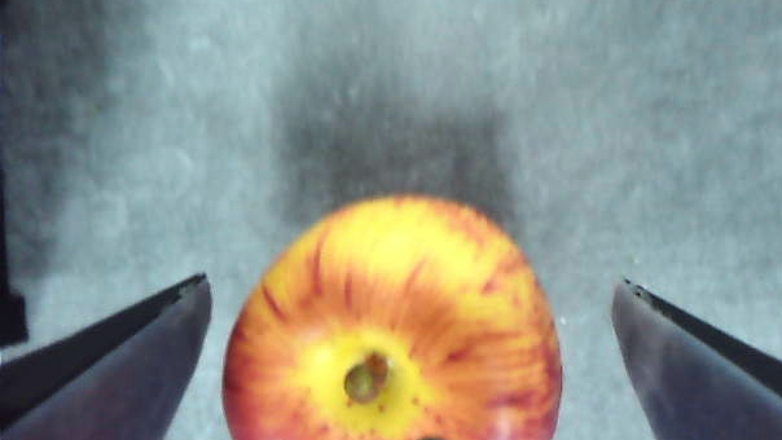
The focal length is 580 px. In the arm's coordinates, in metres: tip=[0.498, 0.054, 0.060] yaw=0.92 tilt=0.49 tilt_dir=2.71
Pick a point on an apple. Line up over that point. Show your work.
Apple: pixel (398, 329)
Going straight down, the gripper lands at: (424, 290)
Gap right in the picture ~ -0.003 m
Gap up in the picture ~ -0.005 m
Picture right, in the arm's axes = (cos(yaw), sin(yaw)) = (cos(0.92), sin(0.92)) = (0.606, 0.796)
Picture up, in the arm's axes = (-sin(yaw), cos(yaw)) = (-0.796, 0.606)
Move = gap right * picture right + gap up * picture up = -0.003 * (0.606, 0.796) + (-0.005) * (-0.796, 0.606) = (0.002, -0.005) m
Target = tip + move = (0.498, 0.054) + (0.002, -0.005) = (0.500, 0.049) m
Length of the move = sqrt(0.002**2 + (-0.005)**2) = 0.005 m
Lined up before the move (within 0.02 m)? 0.005 < 0.02, so yes
